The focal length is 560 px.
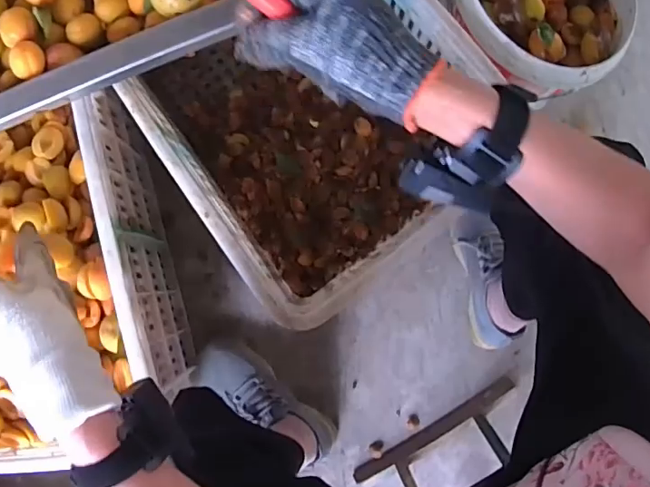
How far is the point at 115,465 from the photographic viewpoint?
30.5cm

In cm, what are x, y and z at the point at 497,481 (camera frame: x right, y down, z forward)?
(19.6, 25.6, 54.2)

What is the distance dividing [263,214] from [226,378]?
0.241 metres

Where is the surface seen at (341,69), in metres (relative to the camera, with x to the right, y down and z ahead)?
(0.011, -0.092, 0.291)

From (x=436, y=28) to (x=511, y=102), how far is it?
1.134 feet

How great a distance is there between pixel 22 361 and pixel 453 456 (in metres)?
0.701

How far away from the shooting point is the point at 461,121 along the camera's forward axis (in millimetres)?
304

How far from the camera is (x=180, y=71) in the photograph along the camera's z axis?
0.832 m

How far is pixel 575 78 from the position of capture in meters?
0.619

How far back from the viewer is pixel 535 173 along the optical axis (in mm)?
317

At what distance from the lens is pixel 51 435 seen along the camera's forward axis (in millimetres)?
304

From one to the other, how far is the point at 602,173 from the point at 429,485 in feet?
2.147

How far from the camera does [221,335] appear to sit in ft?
2.692

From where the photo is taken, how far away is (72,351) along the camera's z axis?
299 millimetres

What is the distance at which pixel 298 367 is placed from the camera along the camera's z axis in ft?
2.764

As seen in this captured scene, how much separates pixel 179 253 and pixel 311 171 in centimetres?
23.7

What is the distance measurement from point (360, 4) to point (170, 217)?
0.606m

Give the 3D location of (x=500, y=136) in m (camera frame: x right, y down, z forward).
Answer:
(0.102, -0.055, 0.305)
